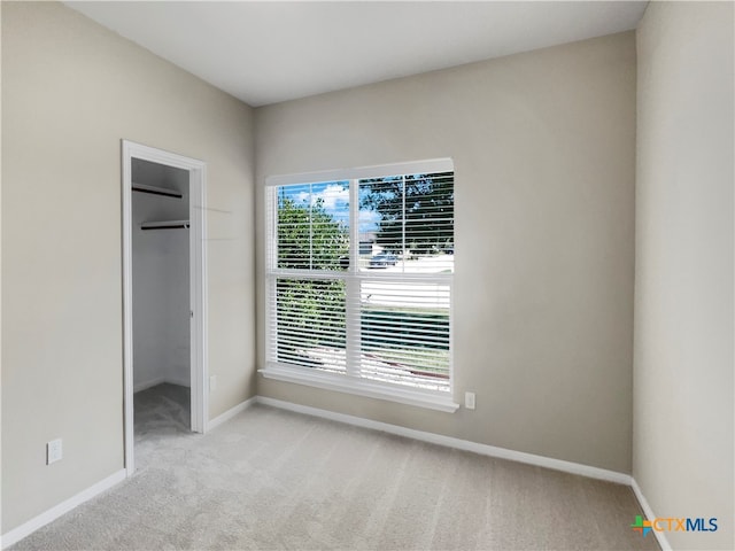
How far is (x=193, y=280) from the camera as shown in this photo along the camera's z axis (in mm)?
2955

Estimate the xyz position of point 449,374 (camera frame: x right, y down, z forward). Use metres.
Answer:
(0.60, 0.73, 2.74)

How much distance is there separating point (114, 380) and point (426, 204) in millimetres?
2346

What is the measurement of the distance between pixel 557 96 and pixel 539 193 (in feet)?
1.97

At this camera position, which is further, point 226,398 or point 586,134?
point 226,398

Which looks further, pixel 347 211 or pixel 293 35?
pixel 347 211

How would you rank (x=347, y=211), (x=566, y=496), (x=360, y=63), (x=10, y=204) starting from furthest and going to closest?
(x=347, y=211), (x=360, y=63), (x=566, y=496), (x=10, y=204)

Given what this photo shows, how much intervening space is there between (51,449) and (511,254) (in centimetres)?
287

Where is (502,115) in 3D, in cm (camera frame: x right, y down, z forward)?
(90, -106, 249)

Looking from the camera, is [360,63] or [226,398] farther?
[226,398]

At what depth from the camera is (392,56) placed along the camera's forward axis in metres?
2.50

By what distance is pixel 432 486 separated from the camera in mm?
2232

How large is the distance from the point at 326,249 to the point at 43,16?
212cm

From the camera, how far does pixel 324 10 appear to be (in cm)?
204

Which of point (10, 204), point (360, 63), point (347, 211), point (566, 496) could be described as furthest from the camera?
point (347, 211)

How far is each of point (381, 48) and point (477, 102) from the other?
73cm

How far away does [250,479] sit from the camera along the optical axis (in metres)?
2.30

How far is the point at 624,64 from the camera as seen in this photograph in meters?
2.20

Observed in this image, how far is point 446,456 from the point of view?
8.45ft

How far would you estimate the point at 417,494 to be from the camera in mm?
2160

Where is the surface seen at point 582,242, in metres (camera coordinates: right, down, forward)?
(1.32, -0.20, 2.31)

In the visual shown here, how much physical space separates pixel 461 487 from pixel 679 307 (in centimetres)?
150

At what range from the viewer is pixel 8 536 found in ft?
5.82
